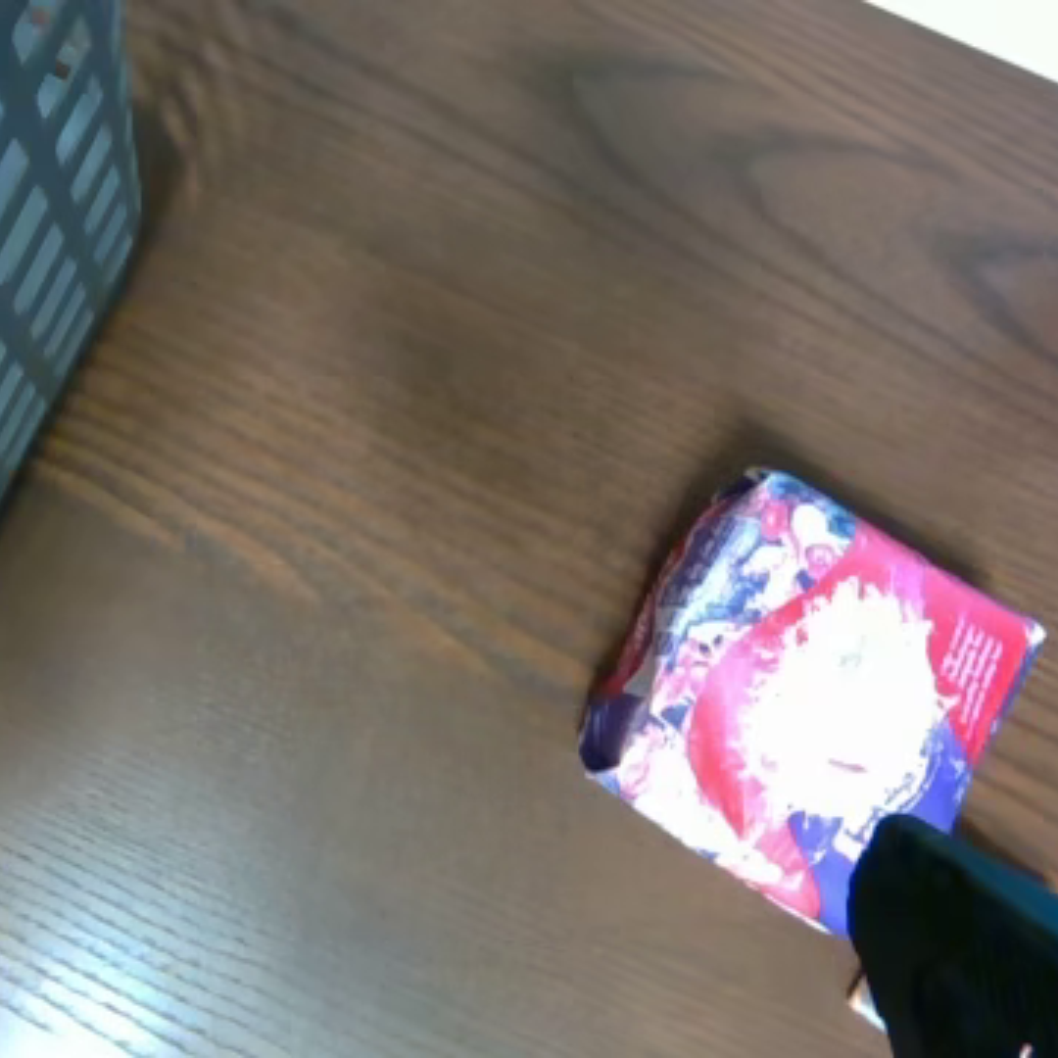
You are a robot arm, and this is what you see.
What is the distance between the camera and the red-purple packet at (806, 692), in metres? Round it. 0.32 metres
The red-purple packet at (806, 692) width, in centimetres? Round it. 12 centimetres
